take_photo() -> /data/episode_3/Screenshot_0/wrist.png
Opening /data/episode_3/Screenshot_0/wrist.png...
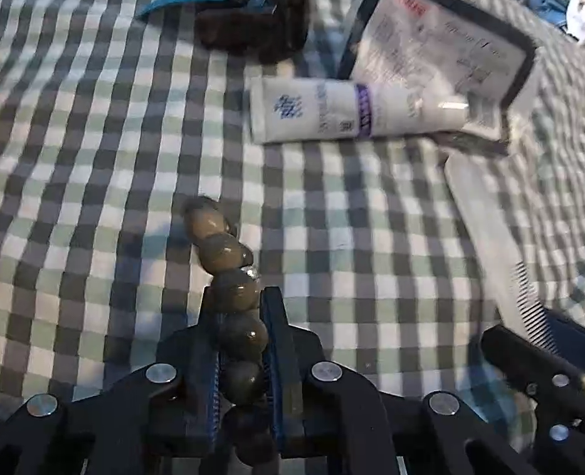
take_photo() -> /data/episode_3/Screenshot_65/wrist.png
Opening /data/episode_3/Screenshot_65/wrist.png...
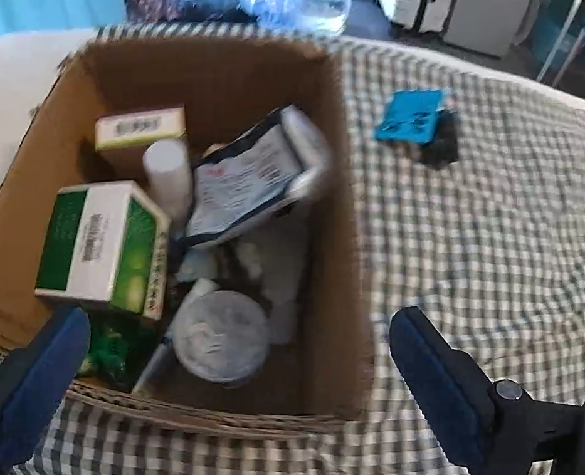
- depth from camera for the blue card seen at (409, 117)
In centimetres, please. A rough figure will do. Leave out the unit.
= 43
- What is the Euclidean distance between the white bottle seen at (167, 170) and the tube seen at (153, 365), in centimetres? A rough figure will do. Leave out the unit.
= 15
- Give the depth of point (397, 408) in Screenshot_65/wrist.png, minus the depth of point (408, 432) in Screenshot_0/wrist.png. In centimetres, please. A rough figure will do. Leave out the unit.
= 24
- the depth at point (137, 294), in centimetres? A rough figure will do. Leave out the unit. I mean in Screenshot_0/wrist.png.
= 13
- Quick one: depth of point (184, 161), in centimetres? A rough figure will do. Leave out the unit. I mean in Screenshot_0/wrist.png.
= 16
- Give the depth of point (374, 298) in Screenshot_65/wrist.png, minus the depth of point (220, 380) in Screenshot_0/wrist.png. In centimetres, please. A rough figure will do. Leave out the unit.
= 26
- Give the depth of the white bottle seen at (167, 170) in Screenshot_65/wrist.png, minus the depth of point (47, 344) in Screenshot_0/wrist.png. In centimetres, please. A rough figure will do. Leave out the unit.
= 17
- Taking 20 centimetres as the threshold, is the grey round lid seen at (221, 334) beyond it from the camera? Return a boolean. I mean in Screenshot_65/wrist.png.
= true
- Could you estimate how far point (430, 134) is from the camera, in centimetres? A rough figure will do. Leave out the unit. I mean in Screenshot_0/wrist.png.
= 20
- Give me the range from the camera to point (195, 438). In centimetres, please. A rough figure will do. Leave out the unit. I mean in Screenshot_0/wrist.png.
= 7
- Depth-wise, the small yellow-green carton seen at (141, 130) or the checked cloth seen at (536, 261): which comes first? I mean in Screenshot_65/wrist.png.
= small yellow-green carton
